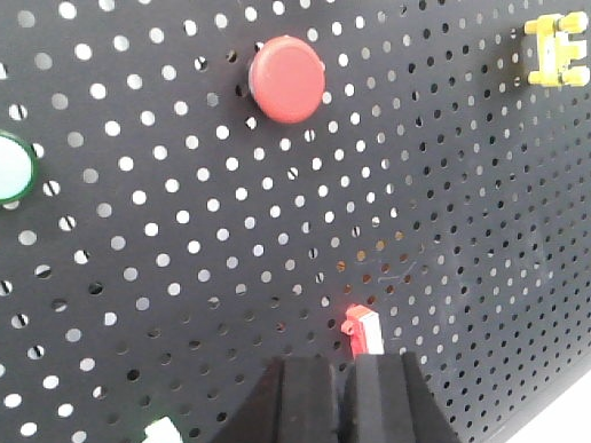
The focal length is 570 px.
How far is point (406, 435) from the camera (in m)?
0.09
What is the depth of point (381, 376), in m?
0.10
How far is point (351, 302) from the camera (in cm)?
33.8
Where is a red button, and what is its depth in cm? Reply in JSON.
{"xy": [286, 71], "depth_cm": 25.7}
